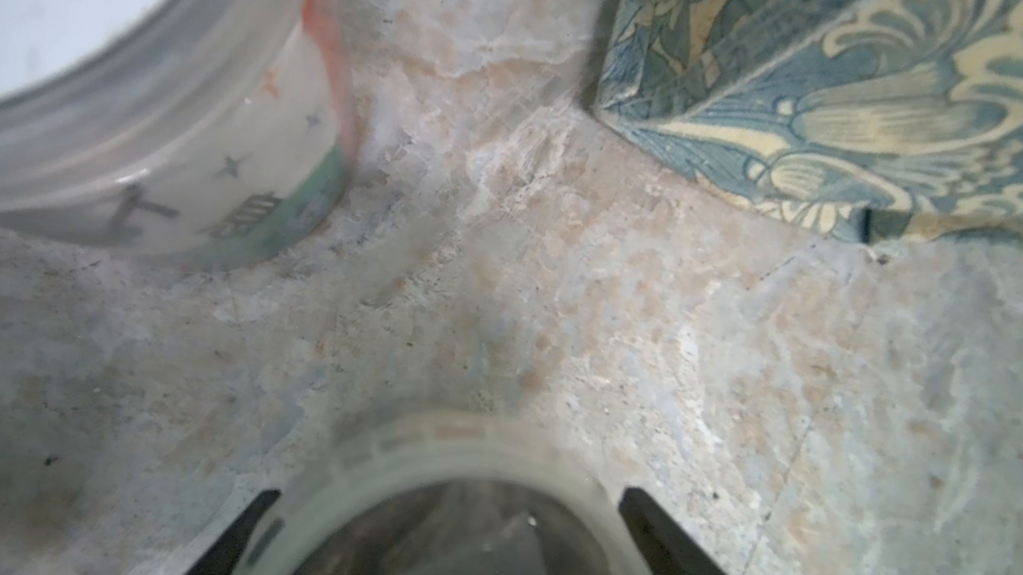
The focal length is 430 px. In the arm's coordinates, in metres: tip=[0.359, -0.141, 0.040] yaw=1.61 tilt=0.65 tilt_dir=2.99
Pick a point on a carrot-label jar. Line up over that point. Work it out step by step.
Carrot-label jar: at (42, 33)
Spot straight below the gripper: (435, 464)
Offset right in the picture ≈ -0.050 m
Offset up in the picture ≈ 0.062 m
Picture right, in the arm's axes = (cos(yaw), sin(yaw)) = (cos(1.61), sin(1.61)) = (-0.039, 0.999)
Picture up, in the arm's axes = (-sin(yaw), cos(yaw)) = (-0.999, -0.039)
Move = offset right × picture right + offset up × picture up = -0.050 × (-0.039, 0.999) + 0.062 × (-0.999, -0.039) = (-0.060, -0.052) m
New position = tip + move = (0.359, -0.141) + (-0.060, -0.052) = (0.299, -0.193) m
Length of the move = √((-0.060)² + (-0.052)²) = 0.079 m
Lined up before moving (within 0.02 m)? 0.079 ≥ 0.02, so no
